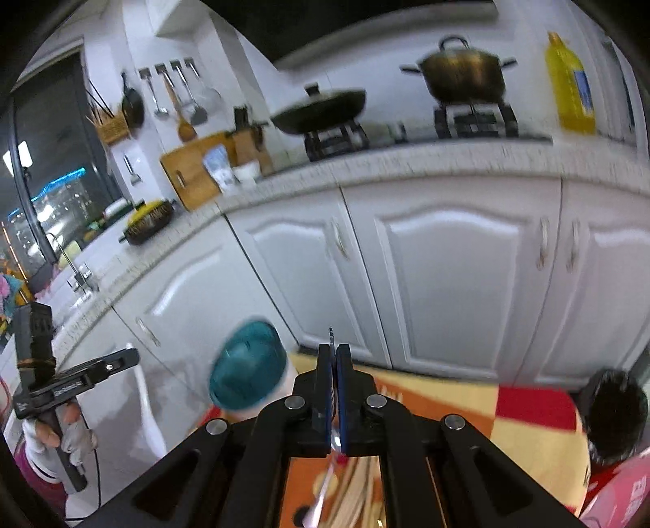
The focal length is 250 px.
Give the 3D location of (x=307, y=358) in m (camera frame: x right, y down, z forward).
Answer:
(-0.035, 0.126, 0.433)

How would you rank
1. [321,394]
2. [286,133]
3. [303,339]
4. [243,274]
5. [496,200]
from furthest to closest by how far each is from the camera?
1. [303,339]
2. [243,274]
3. [286,133]
4. [496,200]
5. [321,394]

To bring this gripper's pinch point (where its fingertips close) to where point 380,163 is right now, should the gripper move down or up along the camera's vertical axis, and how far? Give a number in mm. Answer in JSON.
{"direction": "up", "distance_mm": 255}

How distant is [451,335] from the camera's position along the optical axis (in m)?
0.614

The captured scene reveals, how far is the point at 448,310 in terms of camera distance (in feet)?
1.855

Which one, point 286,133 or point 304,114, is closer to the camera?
point 304,114

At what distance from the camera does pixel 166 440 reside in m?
0.603

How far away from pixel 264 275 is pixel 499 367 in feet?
2.782

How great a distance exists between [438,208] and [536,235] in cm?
20.1

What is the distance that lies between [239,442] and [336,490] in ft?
0.883

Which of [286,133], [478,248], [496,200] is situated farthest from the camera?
[286,133]

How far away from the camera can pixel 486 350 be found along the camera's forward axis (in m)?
0.578

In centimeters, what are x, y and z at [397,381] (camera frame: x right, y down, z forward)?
(10.2, 13.6, 33.8)

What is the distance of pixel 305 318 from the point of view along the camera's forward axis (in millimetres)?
948

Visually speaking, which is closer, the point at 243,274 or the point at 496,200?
the point at 496,200

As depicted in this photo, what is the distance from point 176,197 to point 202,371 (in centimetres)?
77.6

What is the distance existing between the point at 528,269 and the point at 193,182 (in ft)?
3.783

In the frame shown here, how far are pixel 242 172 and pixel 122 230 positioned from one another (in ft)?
2.126

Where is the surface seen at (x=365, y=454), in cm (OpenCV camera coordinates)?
(1.2, 5.2, 6.5)

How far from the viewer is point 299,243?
678 mm

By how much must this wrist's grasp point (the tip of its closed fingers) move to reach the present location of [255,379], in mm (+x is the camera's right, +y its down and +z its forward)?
(-100, 91, 193)

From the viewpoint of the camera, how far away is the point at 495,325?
1.684 ft

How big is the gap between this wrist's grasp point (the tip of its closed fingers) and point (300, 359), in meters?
0.323

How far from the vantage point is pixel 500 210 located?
0.351m

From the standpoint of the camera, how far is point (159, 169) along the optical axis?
2.892 feet

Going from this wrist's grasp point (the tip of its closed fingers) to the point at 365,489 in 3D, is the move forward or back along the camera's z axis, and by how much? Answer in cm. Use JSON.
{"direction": "forward", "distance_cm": 9.4}
